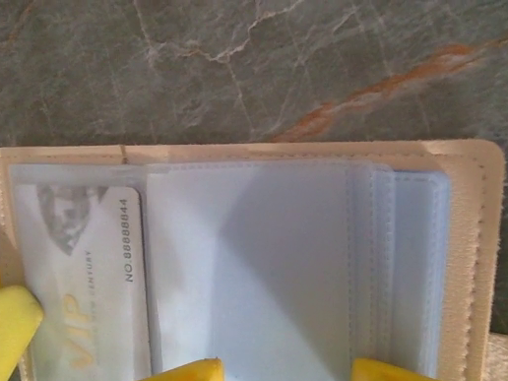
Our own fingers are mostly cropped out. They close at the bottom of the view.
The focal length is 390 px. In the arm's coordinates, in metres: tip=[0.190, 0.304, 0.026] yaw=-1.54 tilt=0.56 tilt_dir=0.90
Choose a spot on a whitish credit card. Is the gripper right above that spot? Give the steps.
Whitish credit card: pixel (80, 233)
Going straight down, the gripper lands at: (297, 369)
Offset right in the image ≈ -0.071 m
Offset up in the image ≈ 0.032 m
Image right, in the arm's axes = (cos(yaw), sin(yaw)) = (cos(-1.54), sin(-1.54)) = (0.031, -1.000)
Image up, in the arm's axes = (-sin(yaw), cos(yaw)) = (1.000, 0.031)
Move = offset right × image right + offset up × image up = -0.071 × (0.031, -1.000) + 0.032 × (1.000, 0.031) = (0.030, 0.072) m
Goal = tip + move = (0.190, 0.304) + (0.030, 0.072) = (0.220, 0.376) m
Length of the move = √(0.030² + 0.072²) = 0.078 m
Lined up (within 0.02 m)? 0.078 ≥ 0.02, so no
